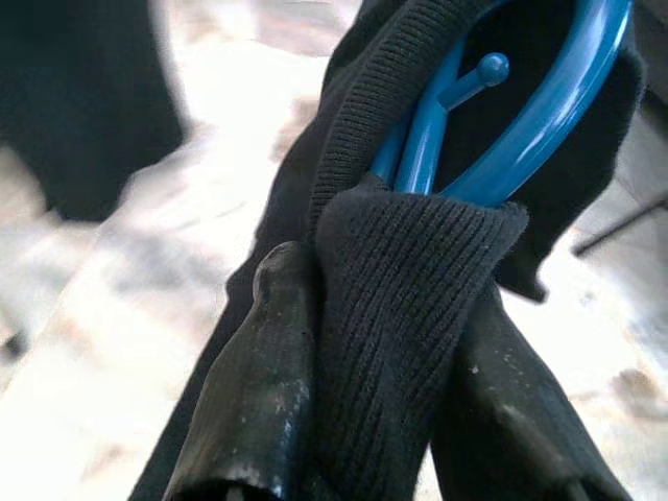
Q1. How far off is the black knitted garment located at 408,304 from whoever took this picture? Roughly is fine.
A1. Around 6cm

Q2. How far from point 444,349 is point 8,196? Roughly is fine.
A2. Around 97cm

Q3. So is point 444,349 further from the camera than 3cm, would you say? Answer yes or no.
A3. Yes

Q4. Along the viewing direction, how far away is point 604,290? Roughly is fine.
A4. Around 90cm

